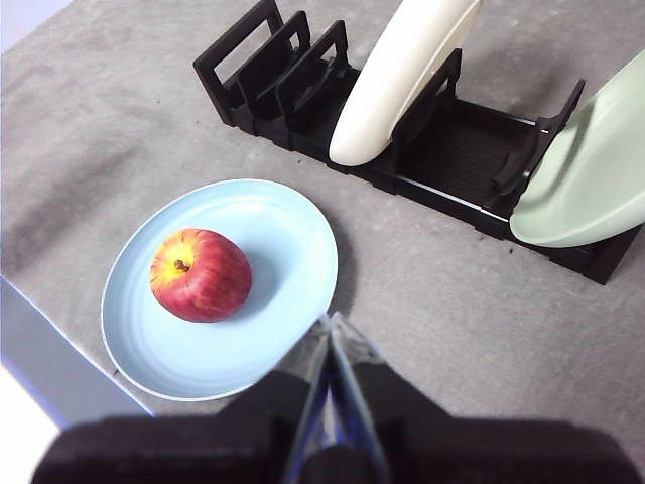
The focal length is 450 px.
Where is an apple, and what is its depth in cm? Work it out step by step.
Pixel: (200, 272)
Edges: (155, 253), (245, 298)
Size in pixels = sqrt((245 - 155)^2 + (298 - 253)^2) = 101 px
Actual size ≈ 7.5 cm
Distance = focal length * actual size / size in pixels = 450 * 7.5 / 101 = 33.4 cm
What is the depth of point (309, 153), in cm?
45.1
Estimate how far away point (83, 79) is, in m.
0.607
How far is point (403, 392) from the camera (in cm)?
8.8
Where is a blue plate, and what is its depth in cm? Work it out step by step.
Pixel: (175, 358)
Edges: (129, 378), (302, 195)
Size in pixels = sqrt((302 - 129)^2 + (378 - 195)^2) = 252 px
Actual size ≈ 20.1 cm
Distance = focal length * actual size / size in pixels = 450 * 20.1 / 252 = 35.9 cm
